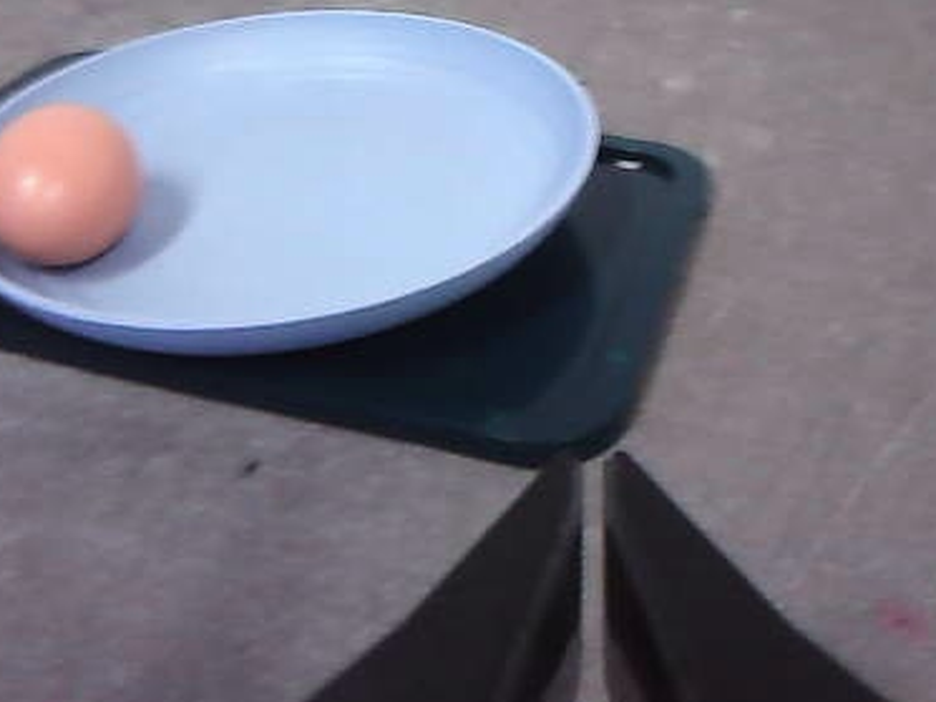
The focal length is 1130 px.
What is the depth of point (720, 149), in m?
0.43
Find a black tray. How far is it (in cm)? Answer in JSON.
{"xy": [524, 373], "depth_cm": 31.4}
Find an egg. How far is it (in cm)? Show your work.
Pixel: (59, 172)
Edge pixels: (57, 104), (57, 265)
Span in the image = 265 − 104 = 161 px
Actual span ≈ 5.0 cm
Depth = focal length × actual span ÷ span in the image = 1130 × 5.0 ÷ 161 = 35.1 cm
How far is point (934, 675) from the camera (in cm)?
24.5
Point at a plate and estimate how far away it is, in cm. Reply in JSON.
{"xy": [351, 167], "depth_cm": 39.4}
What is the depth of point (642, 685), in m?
0.09
